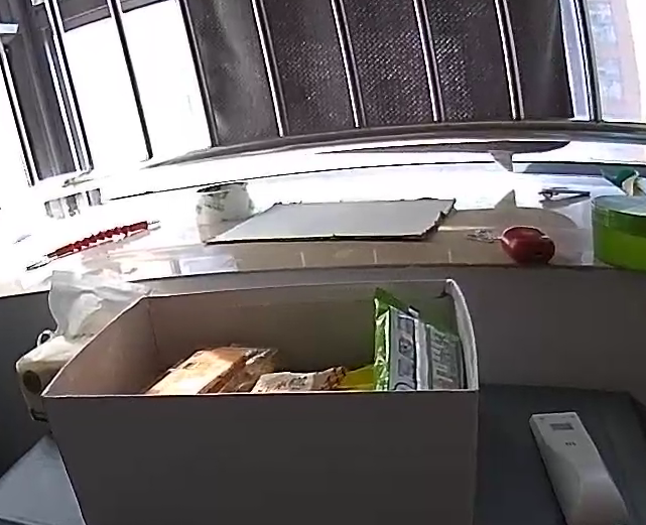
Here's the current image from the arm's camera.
Input: How far off is point [7, 504] from whoever took this picture?
A) 79.4 centimetres B) 139.8 centimetres C) 45.1 centimetres D) 246.2 centimetres
Output: C
Input: How far off is point [637, 75] from whoever took this picture?
A) 50.2 centimetres B) 27.5 centimetres C) 15.1 centimetres D) 91.6 centimetres
Output: D
Input: How far off is point [483, 179] from whoever took this picture?
A) 98.3 centimetres B) 160.4 centimetres
Output: A
Input: How far off is point [34, 306] from whoever took this picture?
A) 67.5 centimetres B) 114.0 centimetres
Output: A
Input: How far off is point [397, 317] from whoever took this picture?
A) 46.3 centimetres B) 95.4 centimetres C) 405.3 centimetres D) 196.6 centimetres
Output: A
Input: How far off is point [421, 7] from whoever took this picture?
A) 91.7 centimetres B) 155.5 centimetres
Output: A
